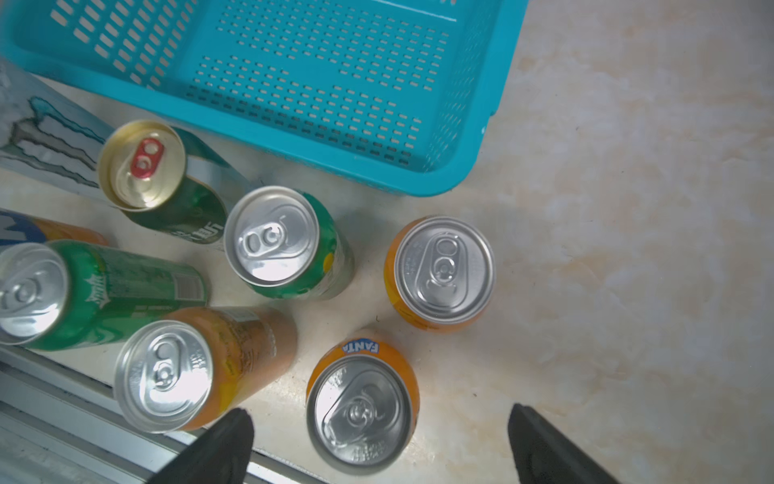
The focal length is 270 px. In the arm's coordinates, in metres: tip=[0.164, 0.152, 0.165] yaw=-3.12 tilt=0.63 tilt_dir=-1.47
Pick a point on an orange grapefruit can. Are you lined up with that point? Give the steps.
Orange grapefruit can: pixel (439, 264)
Where the gripper would land, going straight down: (388, 376)
Error right in the picture ≈ 0.027 m
Error up in the picture ≈ 0.054 m
Picture right, in the arm's axes = (cos(yaw), sin(yaw)) = (cos(-3.12), sin(-3.12)) = (-1.000, -0.022)
Picture up, in the arm's axes = (-sin(yaw), cos(yaw)) = (0.022, -1.000)
Move = error right · picture right + error up · picture up = 0.027 · (-1.000, -0.022) + 0.054 · (0.022, -1.000) = (-0.026, -0.055) m
Goal = tip + move = (0.164, 0.152) + (-0.026, -0.055) = (0.138, 0.097) m
Distance to move = √((-0.026)² + (-0.055)²) = 0.061 m
Lined up (within 0.02 m)? 0.061 ≥ 0.02, so no
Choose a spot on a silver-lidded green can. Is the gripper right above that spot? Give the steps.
Silver-lidded green can: pixel (288, 253)
Where the gripper would land, going straight down: (388, 376)
Error right in the picture ≈ -0.056 m
Error up in the picture ≈ 0.060 m
Picture right, in the arm's axes = (cos(yaw), sin(yaw)) = (cos(-3.12), sin(-3.12)) = (-1.000, -0.022)
Picture up, in the arm's axes = (-sin(yaw), cos(yaw)) = (0.022, -1.000)
Move = error right · picture right + error up · picture up = -0.056 · (-1.000, -0.022) + 0.060 · (0.022, -1.000) = (0.057, -0.059) m
Goal = tip + move = (0.164, 0.152) + (0.057, -0.059) = (0.221, 0.093) m
Distance to move = √(0.057² + (-0.059)²) = 0.082 m
Lined up (within 0.02 m)? 0.082 ≥ 0.02, so no
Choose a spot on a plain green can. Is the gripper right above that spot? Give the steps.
Plain green can: pixel (82, 293)
Where the gripper would land, going straight down: (388, 376)
Error right in the picture ≈ -0.179 m
Error up in the picture ≈ 0.040 m
Picture right, in the arm's axes = (cos(yaw), sin(yaw)) = (cos(-3.12), sin(-3.12)) = (-1.000, -0.022)
Picture up, in the arm's axes = (-sin(yaw), cos(yaw)) = (0.022, -1.000)
Move = error right · picture right + error up · picture up = -0.179 · (-1.000, -0.022) + 0.040 · (0.022, -1.000) = (0.180, -0.036) m
Goal = tip + move = (0.164, 0.152) + (0.180, -0.036) = (0.344, 0.116) m
Distance to move = √(0.180² + (-0.036)²) = 0.184 m
Lined up (within 0.02 m)? 0.184 ≥ 0.02, so no
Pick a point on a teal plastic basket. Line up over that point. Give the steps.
Teal plastic basket: pixel (358, 88)
Where the gripper would land, going straight down: (388, 376)
Error right in the picture ≈ -0.035 m
Error up in the picture ≈ 0.242 m
Picture right, in the arm's axes = (cos(yaw), sin(yaw)) = (cos(-3.12), sin(-3.12)) = (-1.000, -0.022)
Picture up, in the arm's axes = (-sin(yaw), cos(yaw)) = (0.022, -1.000)
Move = error right · picture right + error up · picture up = -0.035 · (-1.000, -0.022) + 0.242 · (0.022, -1.000) = (0.040, -0.241) m
Goal = tip + move = (0.164, 0.152) + (0.040, -0.241) = (0.204, -0.089) m
Distance to move = √(0.040² + (-0.241)²) = 0.244 m
Lined up already (within 0.02 m)? 0.244 ≥ 0.02, so no
